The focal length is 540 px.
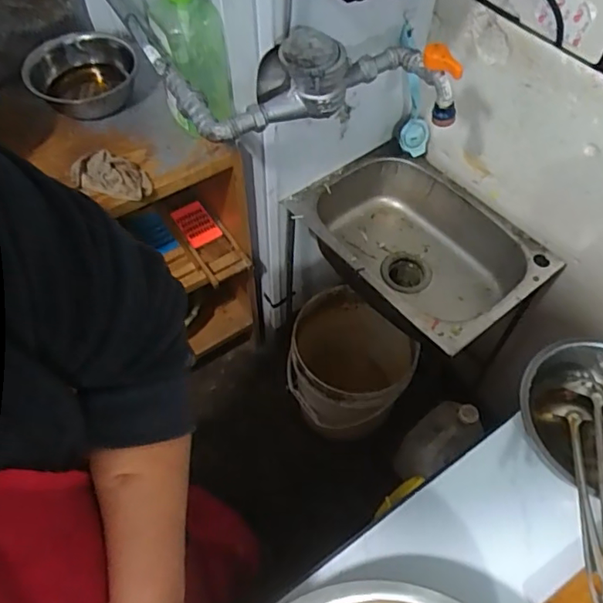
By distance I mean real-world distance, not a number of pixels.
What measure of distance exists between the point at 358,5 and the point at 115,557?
787 mm

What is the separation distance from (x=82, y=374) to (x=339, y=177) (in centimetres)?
87.7

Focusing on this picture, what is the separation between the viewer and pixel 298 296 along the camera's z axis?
1435 millimetres

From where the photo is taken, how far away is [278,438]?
1.53m

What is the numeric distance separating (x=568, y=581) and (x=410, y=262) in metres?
0.72

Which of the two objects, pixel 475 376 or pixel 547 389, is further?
pixel 475 376

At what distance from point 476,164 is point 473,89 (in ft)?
0.49

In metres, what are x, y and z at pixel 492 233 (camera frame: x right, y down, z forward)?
(0.394, -0.140, 1.112)

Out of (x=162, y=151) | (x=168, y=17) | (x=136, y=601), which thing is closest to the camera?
(x=136, y=601)

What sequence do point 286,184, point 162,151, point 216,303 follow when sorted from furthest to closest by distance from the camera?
1. point 216,303
2. point 286,184
3. point 162,151

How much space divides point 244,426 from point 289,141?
2.856 ft

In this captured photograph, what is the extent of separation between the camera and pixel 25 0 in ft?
3.03

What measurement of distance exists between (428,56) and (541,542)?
0.66 metres

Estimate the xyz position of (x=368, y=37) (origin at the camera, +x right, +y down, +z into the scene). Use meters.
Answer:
(0.112, -0.440, 0.899)

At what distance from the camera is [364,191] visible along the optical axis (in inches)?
47.49

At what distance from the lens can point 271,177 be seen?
1.01 metres

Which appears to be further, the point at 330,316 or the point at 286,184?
the point at 330,316

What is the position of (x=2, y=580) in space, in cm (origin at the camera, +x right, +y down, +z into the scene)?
(-15.0, 14.0, 27.0)

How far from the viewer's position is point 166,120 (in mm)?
966

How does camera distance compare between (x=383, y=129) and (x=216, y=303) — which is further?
(x=216, y=303)

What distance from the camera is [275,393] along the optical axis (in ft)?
5.08

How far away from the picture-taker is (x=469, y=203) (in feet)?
3.74

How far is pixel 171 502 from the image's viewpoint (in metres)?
0.40
